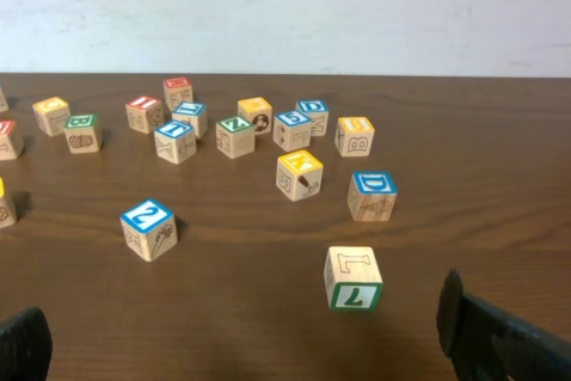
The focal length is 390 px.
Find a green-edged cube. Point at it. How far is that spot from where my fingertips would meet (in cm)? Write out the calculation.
Where the fingertips would meet: pixel (237, 336), depth ≈ 9.5 cm
Green-edged cube: pixel (352, 281), depth ≈ 24.1 cm
Forward = object depth - fingertip depth = 24.1 - 9.5 = 14.6 cm
Right of the fingertips ≈ 7.1 cm
Down from the fingertips ≈ 1.9 cm
Distance = √(forward² + right² + down²) = √(14.6² + 7.1² + 1.9²) = 16.3 cm
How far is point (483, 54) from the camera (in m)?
0.550
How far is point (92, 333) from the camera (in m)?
0.246
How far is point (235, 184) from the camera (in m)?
0.367
